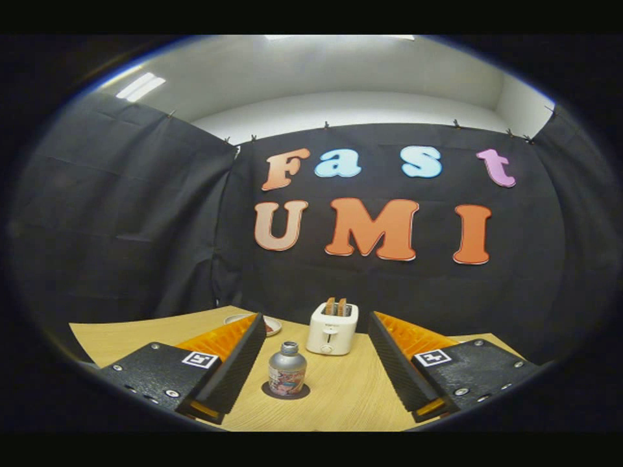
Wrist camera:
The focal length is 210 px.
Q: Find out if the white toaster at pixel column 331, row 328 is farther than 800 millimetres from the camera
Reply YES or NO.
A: NO.
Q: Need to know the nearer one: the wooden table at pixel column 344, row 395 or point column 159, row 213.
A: The wooden table at pixel column 344, row 395.
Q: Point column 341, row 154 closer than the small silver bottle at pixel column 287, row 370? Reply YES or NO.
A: NO.
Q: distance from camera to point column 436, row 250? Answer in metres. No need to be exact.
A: 0.73 metres.
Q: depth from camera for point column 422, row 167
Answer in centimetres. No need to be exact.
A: 80 centimetres.
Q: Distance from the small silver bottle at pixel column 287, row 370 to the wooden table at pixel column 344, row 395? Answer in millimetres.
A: 174 millimetres.
